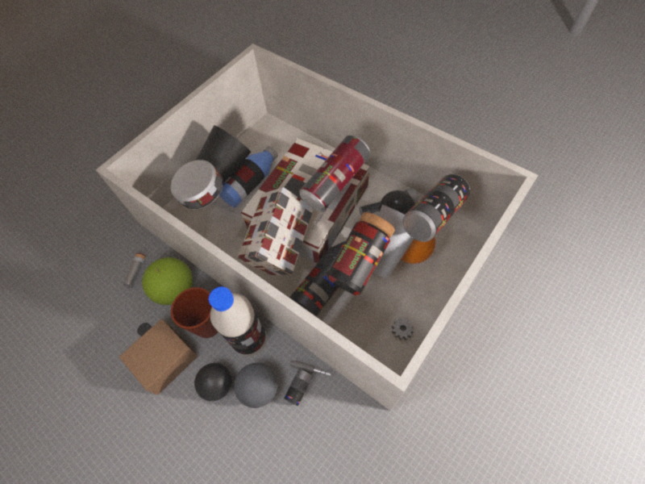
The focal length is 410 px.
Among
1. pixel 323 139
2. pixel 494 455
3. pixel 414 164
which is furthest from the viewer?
pixel 323 139

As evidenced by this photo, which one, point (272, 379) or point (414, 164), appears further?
point (414, 164)

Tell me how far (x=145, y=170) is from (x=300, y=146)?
0.298 meters

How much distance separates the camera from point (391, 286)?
74.0 cm

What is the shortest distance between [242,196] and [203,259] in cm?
18.7

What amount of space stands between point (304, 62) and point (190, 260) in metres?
0.610

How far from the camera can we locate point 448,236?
785 mm

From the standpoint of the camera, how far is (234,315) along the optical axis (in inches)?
22.10

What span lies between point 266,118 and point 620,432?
88.5cm

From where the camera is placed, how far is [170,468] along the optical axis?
0.616 metres

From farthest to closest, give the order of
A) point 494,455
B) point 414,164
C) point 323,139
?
point 323,139, point 414,164, point 494,455

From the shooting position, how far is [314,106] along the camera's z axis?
0.844 metres

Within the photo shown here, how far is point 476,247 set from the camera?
0.771 meters

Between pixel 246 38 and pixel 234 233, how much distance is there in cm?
62.6

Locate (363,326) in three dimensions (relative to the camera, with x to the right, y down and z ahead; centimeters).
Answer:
(7.0, 14.5, 70.6)

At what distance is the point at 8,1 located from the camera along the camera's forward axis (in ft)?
4.183

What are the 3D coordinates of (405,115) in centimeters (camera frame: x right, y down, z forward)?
(14.6, -22.1, 71.7)

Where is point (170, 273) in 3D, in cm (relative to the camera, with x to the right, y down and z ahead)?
(-25.7, 5.3, 69.4)

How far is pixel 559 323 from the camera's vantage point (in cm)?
69.5

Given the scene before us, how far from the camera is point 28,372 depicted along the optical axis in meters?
0.698

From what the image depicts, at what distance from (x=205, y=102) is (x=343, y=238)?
0.376 metres

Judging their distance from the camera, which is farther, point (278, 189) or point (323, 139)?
point (323, 139)
